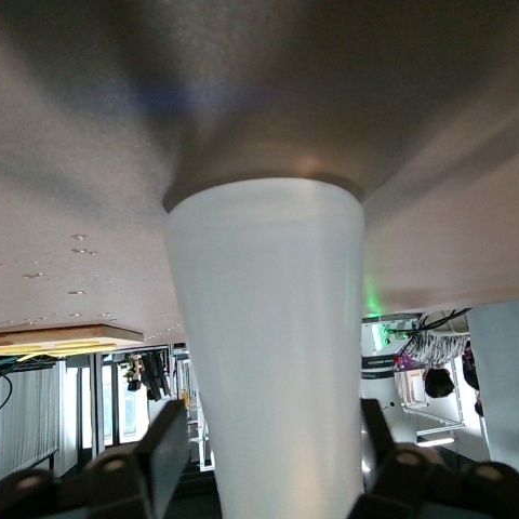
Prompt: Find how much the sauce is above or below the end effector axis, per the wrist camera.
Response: The sauce is 3.8 cm up.

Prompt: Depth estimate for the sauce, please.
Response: The sauce sits about 11.7 cm away.

